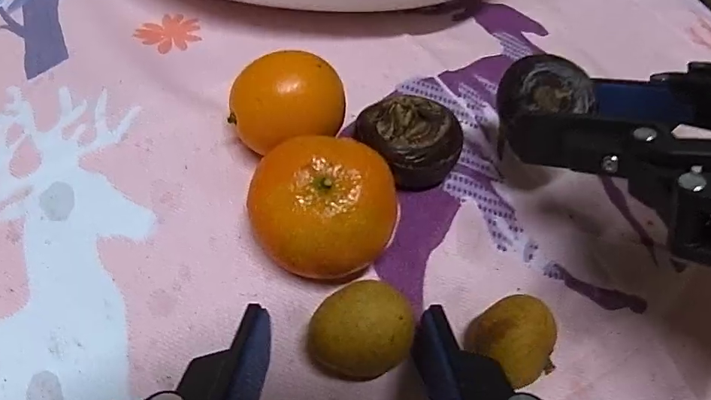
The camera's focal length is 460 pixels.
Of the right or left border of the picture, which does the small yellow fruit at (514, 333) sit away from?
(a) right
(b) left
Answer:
(b)
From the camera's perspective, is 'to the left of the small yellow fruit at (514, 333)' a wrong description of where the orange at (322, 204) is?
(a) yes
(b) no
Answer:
(b)
